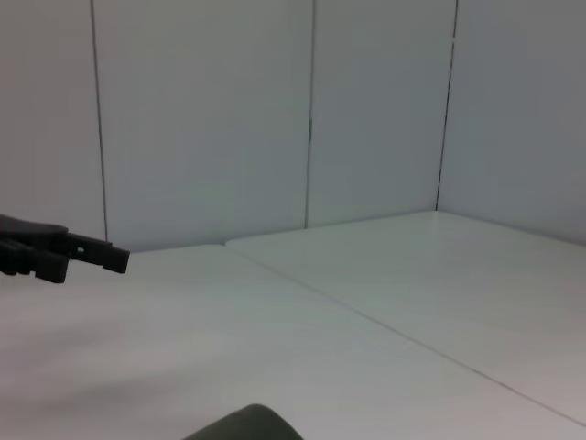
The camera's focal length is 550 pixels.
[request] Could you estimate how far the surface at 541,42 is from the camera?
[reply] about 104.4 cm
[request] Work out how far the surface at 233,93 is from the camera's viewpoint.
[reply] about 94.6 cm
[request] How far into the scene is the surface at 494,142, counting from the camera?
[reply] about 115.7 cm
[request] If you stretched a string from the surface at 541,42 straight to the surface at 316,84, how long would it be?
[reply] about 42.7 cm
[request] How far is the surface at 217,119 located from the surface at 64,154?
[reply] about 24.9 cm
